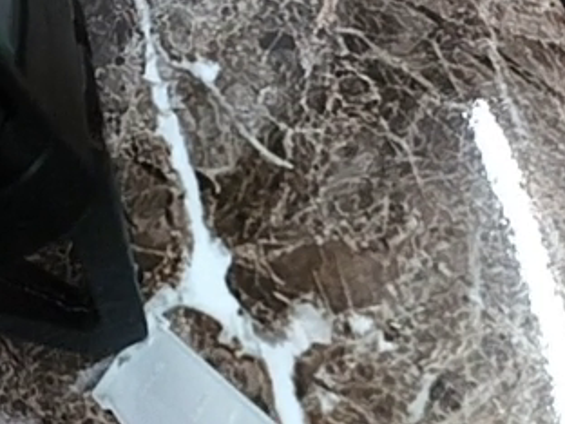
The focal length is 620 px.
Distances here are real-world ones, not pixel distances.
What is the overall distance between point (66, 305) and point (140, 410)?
0.032 m

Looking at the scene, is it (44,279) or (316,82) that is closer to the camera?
(44,279)

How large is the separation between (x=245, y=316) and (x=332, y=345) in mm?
22

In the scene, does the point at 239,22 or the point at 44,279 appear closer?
the point at 44,279

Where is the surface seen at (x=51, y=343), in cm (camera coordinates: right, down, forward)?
(-5.1, 3.0, 13.0)

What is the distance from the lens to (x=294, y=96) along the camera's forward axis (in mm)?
159

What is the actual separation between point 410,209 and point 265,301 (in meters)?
0.040

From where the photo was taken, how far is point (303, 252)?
147 millimetres

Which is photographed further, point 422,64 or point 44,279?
point 422,64

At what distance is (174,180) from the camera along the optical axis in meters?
0.157

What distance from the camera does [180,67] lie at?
0.167 metres

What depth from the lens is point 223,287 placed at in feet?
0.484

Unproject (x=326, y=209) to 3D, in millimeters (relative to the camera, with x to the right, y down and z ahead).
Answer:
(11, -1, 149)

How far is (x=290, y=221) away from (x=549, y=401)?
0.075 meters

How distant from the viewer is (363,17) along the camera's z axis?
0.163m

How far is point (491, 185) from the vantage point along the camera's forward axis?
145 millimetres

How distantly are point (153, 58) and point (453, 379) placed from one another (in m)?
0.116

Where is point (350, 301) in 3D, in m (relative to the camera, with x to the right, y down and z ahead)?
(0.016, 0.021, 0.142)

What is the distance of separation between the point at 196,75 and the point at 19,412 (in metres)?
0.102

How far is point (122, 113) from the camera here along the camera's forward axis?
0.543 ft

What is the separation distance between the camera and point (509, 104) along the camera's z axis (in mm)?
149
